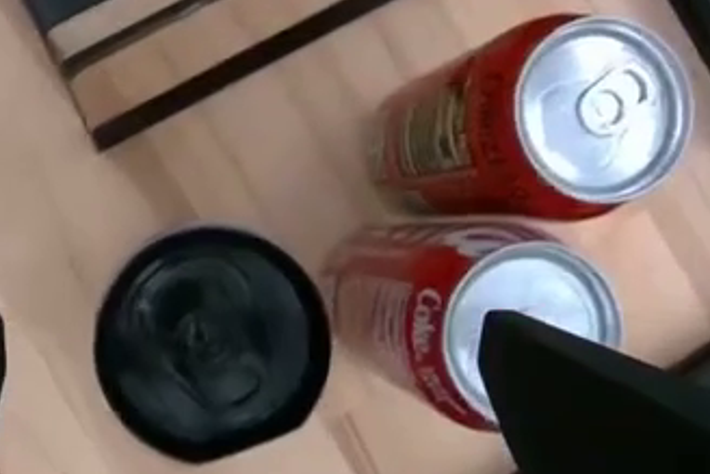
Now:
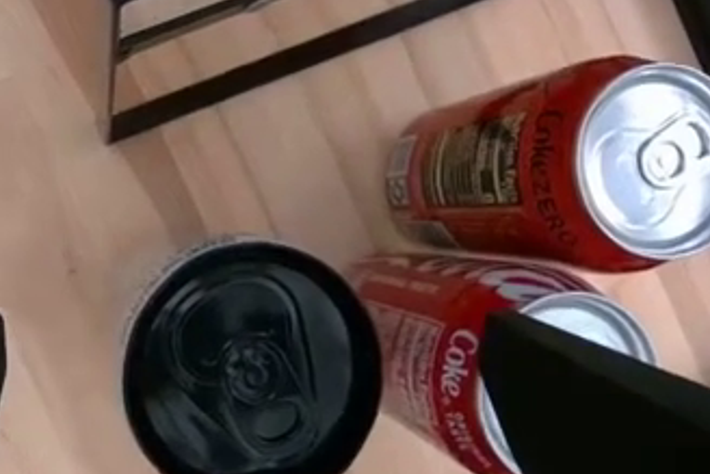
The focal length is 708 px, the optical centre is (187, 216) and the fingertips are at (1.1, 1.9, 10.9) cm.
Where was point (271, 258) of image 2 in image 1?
[219, 240]
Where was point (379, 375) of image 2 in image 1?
[327, 334]
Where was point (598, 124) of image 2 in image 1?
[536, 82]
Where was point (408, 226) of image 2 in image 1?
[390, 198]
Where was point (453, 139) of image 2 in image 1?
[416, 111]
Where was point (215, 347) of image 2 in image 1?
[174, 324]
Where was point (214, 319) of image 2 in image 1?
[171, 299]
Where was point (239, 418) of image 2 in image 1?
[205, 385]
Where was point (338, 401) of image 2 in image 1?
[297, 362]
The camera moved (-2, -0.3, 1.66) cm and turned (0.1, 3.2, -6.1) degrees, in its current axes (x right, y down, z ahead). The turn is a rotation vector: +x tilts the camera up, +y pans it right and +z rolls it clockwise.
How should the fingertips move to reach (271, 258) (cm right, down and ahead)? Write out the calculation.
Match in image 1: (219, 240)
Lens distortion: small
Corrected for the turn = (219, 240) rotated by (-0.1, -3.2, 6.1) degrees = (177, 242)
Shift in x = 177 - 271 = -94 px
Pixels from centre = 177 - 187 = -10 px
Depth = (focal length · move right - pixels from centre · move ahead) / shift = (708 · (-2) - (-10) · 1.66) / (-94) = (-1416 - (-16.6)) / (-94) = -1399.4 / (-94) = 14.9 cm
Right of the camera = (x - centre x) · depth / focal length = (271 - 187) · 14.9 / 708 = 1.8 cm
Down from the camera = (y - centre y) · depth / focal length = (258 - 216) · 14.9 / 708 = 0.9 cm
From the fingertips = (right, down, depth) - fingertips = (1.8, 0.9, 14.9) - (1.1, 1.9, 10.9) = (0.7, -1.0, 4.0) cm
Would closing now pinch that exact spot? no
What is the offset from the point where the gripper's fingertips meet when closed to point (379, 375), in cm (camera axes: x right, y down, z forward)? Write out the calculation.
Match in image 1: (327, 334)
Lens distortion: small
Corrected for the turn = (327, 334) rotated by (-0.1, -3.2, 6.1) degrees = (273, 346)
Shift in x = 273 - 379 = -106 px
Pixels from centre = 273 - 187 = 86 px
Depth = (focal length · move right - pixels from centre · move ahead) / shift = (708 · (-2) - 86 · 1.66) / (-106) = (-1416 - 142.76) / (-106) = -1558.76 / (-106) = 14.7 cm
Right of the camera = (x - centre x) · depth / focal length = (379 - 187) · 14.7 / 708 = 4.0 cm
Down from the camera = (y - centre y) · depth / focal length = (375 - 216) · 14.7 / 708 = 3.3 cm
From the fingertips = (right, down, depth) - fingertips = (4.0, 3.3, 14.7) - (1.1, 1.9, 10.9) = (2.9, 1.4, 3.8) cm
Would closing now pinch that exact spot? no
